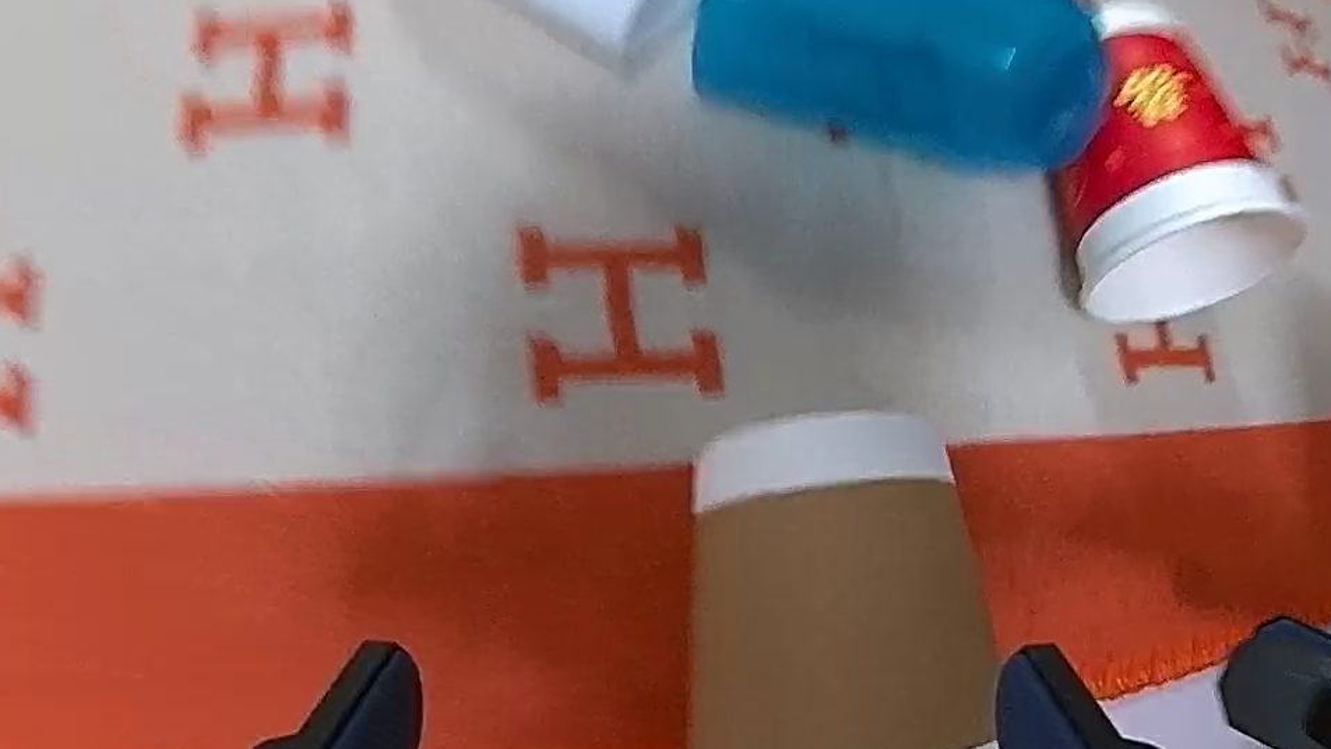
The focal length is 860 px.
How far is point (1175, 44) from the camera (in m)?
0.201
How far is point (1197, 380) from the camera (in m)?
0.248
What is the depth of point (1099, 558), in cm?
22.5
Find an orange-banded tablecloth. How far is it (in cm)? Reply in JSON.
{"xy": [3, 602], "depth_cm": 15.2}
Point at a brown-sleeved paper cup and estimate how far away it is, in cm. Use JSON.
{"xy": [837, 651], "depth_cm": 14.3}
